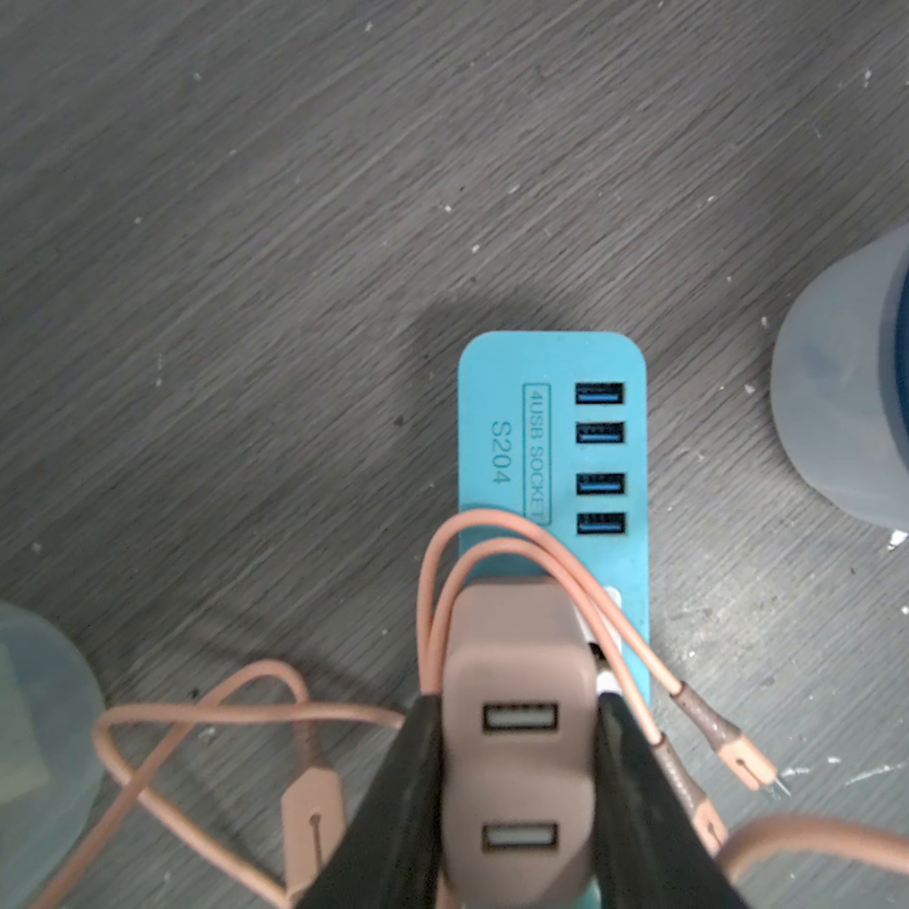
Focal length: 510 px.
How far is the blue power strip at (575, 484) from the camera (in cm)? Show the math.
Actual size ≈ 4.5 cm
Edge pixels: (459, 486), (647, 484)
Apparent size = √((647 − 459)² + (486 − 484)²) = 188 px
Depth = focal length × actual size / apparent size = 510 × 4.5 / 188 = 12.2 cm
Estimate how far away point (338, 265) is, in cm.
14.9
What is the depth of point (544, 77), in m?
0.156
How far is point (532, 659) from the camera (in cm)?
8.1
